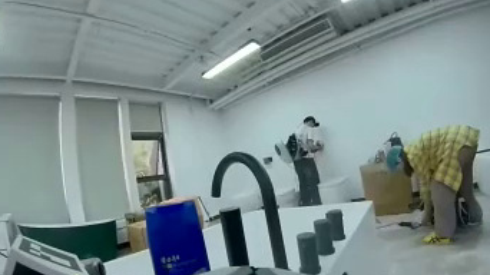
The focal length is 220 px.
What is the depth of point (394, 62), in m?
2.71
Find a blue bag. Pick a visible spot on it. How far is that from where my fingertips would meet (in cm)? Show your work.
Where the fingertips would meet: at (241, 266), depth ≈ 10.7 cm
Blue bag: at (178, 239), depth ≈ 20.3 cm
Forward = object depth - fingertip depth = 20.3 - 10.7 = 9.6 cm
Right of the fingertips ≈ -6.9 cm
Down from the fingertips ≈ 2.2 cm
Straight-line distance = sqrt(forward^2 + right^2 + down^2) = sqrt(9.6^2 + (-6.9)^2 + 2.2^2) = 12.0 cm
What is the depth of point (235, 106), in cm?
473.2
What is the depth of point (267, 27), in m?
2.86
